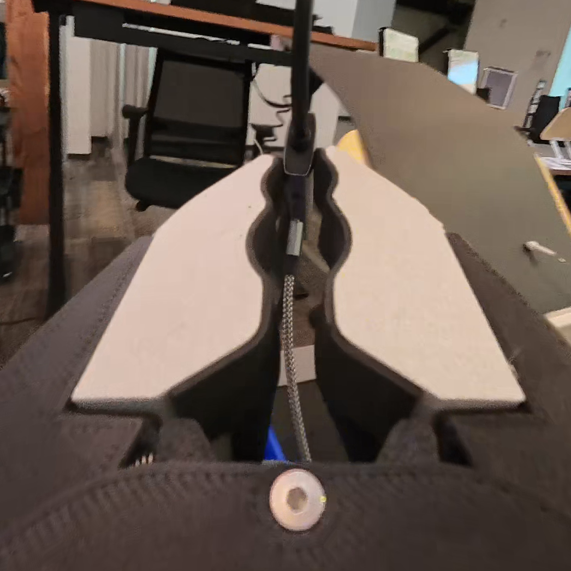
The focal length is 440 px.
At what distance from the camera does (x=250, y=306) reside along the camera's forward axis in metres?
0.080

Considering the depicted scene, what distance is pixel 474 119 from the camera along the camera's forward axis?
21.36 inches

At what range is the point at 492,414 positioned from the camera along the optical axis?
66 millimetres

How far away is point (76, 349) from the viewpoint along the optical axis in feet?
0.244

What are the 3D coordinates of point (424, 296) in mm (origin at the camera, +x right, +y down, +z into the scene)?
(25, 1, 80)

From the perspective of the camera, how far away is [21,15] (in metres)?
1.903

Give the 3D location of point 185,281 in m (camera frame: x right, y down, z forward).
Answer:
(-0.019, -0.002, 0.084)

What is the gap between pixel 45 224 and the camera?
2.474m

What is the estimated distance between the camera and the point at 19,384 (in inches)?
2.78

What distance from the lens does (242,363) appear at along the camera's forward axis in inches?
2.85

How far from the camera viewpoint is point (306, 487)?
2.23 inches

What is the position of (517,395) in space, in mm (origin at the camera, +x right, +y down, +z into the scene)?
(34, 15, 67)
